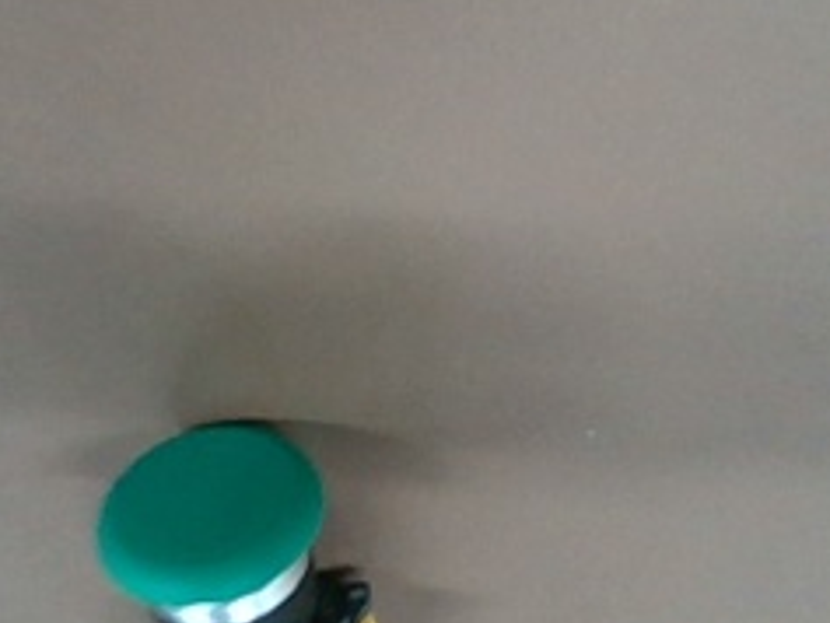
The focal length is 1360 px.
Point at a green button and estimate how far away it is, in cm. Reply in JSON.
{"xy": [222, 505], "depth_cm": 22.7}
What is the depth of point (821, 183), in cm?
20.1
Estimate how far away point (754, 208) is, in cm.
20.5
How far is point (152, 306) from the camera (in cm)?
22.8
